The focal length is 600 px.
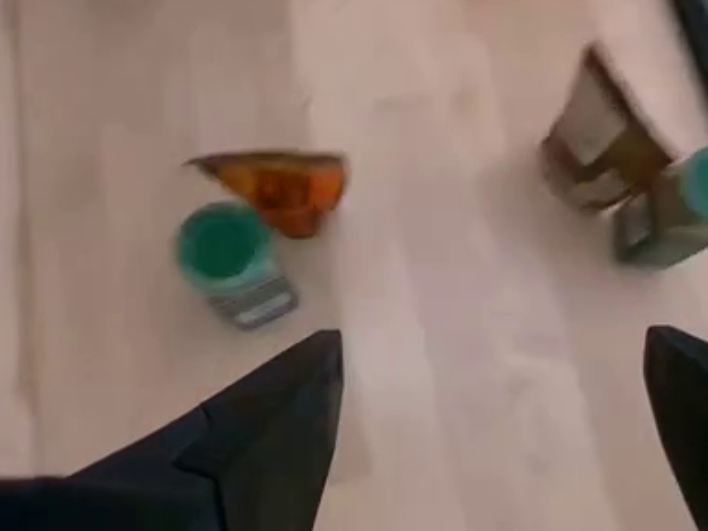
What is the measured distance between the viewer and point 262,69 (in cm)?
43.8

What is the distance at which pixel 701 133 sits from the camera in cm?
41.7

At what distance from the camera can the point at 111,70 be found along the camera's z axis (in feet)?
1.441

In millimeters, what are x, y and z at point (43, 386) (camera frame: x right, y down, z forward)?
(-184, 72, 386)

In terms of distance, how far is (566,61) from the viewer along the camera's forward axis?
0.435 meters

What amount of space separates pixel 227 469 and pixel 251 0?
1.476 feet

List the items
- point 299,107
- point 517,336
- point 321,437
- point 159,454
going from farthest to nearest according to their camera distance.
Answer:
point 299,107
point 517,336
point 321,437
point 159,454

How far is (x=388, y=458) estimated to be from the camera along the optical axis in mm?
369

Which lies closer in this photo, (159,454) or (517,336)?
(159,454)

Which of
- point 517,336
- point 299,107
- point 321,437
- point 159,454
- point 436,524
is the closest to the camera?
point 159,454

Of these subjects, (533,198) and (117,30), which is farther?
(117,30)

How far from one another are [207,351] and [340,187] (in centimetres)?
13.2

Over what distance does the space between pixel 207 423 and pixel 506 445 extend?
33.1 centimetres

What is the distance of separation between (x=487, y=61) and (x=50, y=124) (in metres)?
0.309

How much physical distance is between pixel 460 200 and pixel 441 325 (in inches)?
3.50

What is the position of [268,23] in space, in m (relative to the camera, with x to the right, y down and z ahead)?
(-0.062, -0.179, 0.447)

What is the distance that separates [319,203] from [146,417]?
165 millimetres

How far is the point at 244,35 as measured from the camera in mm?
445

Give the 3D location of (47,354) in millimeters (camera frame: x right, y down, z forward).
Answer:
(-184, 54, 391)

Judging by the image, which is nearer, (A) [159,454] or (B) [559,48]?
(A) [159,454]

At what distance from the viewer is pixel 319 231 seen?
406 mm

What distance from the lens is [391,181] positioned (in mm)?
414

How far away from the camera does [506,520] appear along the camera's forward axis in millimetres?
358
